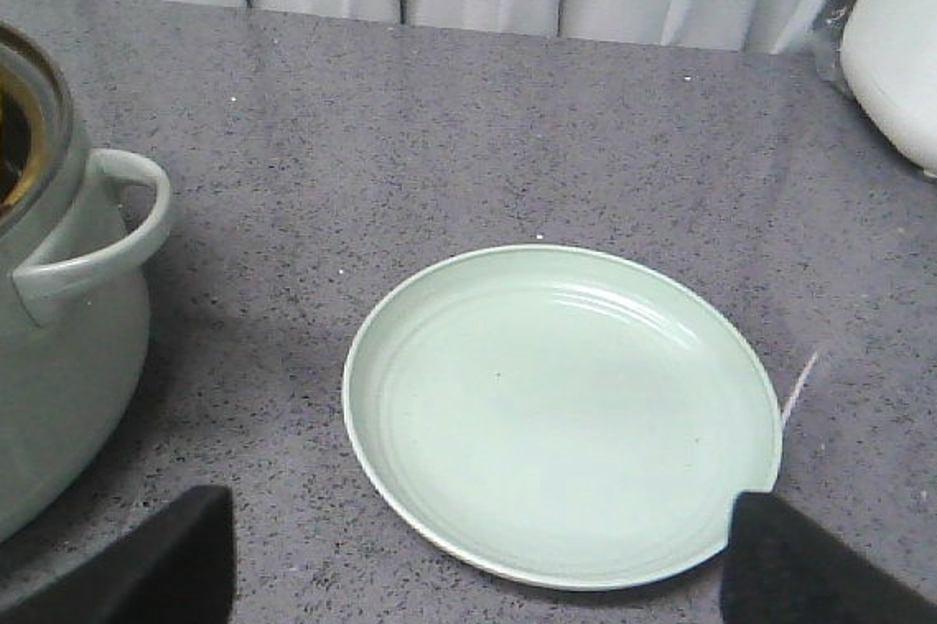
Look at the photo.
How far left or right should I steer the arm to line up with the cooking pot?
Left: 14.1 centimetres
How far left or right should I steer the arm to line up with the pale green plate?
Right: 3.7 centimetres
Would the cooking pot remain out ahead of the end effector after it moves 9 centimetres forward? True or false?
True
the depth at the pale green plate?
39.5 centimetres
